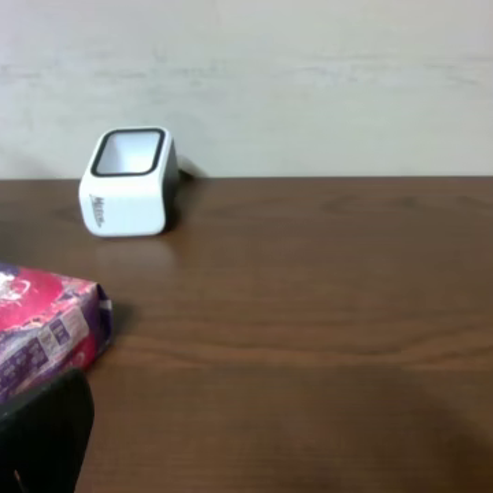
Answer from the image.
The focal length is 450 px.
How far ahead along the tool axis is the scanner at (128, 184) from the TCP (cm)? 36.7 cm
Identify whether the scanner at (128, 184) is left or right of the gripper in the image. Left
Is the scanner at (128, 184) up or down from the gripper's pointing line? Down
